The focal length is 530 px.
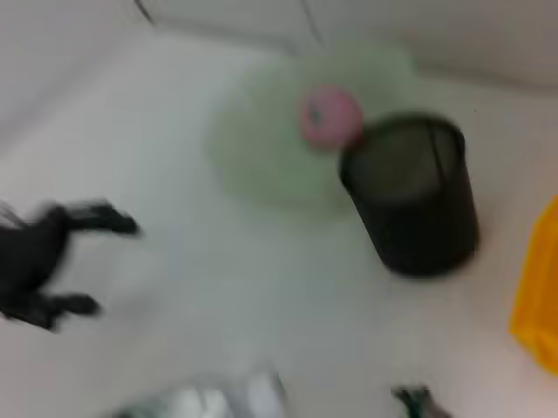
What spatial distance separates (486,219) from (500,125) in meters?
0.108

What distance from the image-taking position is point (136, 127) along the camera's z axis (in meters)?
0.715

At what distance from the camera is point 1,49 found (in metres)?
0.757

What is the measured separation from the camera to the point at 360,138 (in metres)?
0.384

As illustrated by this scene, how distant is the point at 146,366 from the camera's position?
450 millimetres

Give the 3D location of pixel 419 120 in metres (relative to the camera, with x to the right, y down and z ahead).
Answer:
(0.095, -0.063, 0.373)

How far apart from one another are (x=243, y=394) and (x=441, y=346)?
0.149 meters

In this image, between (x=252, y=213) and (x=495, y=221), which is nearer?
(x=495, y=221)

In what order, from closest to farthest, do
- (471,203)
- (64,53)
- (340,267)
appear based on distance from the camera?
(471,203), (340,267), (64,53)

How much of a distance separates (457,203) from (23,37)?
2.272 feet

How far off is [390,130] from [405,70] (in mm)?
163

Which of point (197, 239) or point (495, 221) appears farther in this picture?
point (197, 239)

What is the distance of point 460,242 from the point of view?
0.373 metres

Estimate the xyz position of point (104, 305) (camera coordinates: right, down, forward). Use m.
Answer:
(-0.176, 0.093, 0.517)

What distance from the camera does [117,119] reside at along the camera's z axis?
750mm

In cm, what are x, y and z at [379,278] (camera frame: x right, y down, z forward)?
(7.5, 5.4, 41.7)

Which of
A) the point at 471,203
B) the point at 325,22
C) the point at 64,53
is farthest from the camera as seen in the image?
the point at 64,53

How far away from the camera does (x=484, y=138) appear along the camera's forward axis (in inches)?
18.58

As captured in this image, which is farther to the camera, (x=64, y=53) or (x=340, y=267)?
(x=64, y=53)

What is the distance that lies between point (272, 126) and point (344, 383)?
0.294m

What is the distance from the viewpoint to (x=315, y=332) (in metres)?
0.408

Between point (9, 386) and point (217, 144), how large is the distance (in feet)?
0.990

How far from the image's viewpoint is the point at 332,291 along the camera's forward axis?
426 millimetres
